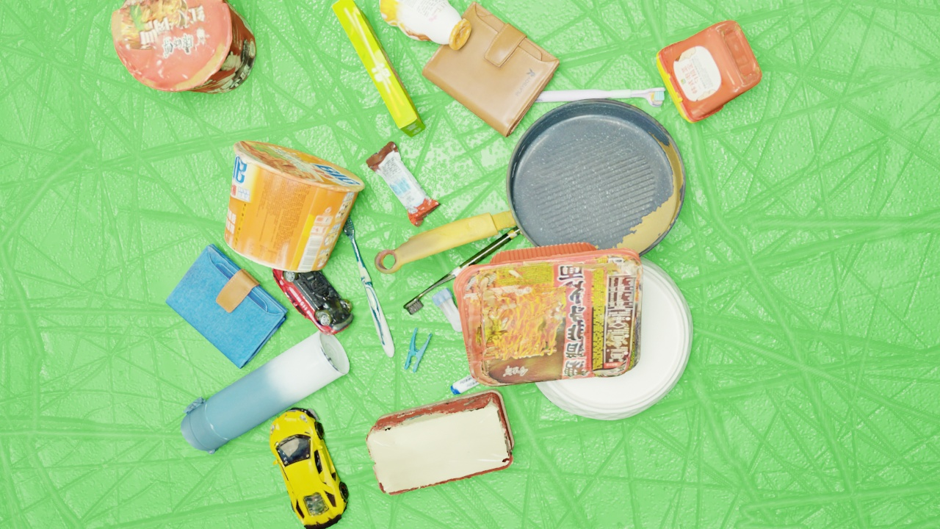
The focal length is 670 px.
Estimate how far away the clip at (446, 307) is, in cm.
83.0
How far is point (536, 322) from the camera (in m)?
0.67
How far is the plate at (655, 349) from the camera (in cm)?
79.0
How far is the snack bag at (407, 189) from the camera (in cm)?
81.9
